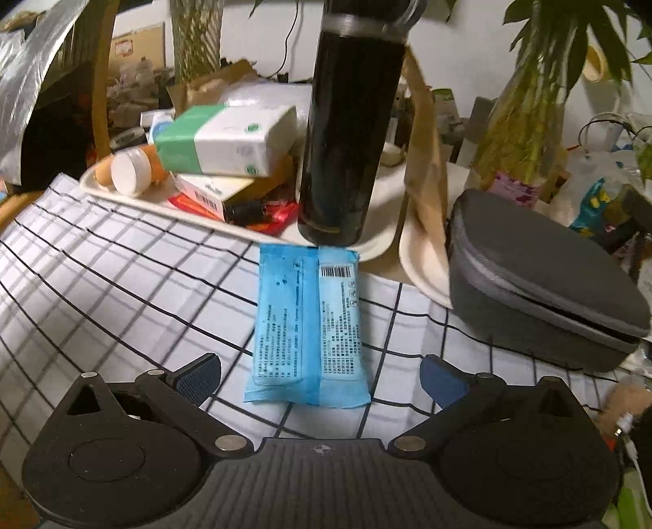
If the image were cropped to keep only x >= width / 2, would the part of the green-and-white tissue box seen at (224, 138) be cut out?
yes
Which way should a virtual pan shift the view, right or left, so that the grey zip case seen at (542, 277) drifts toward the edge?
left
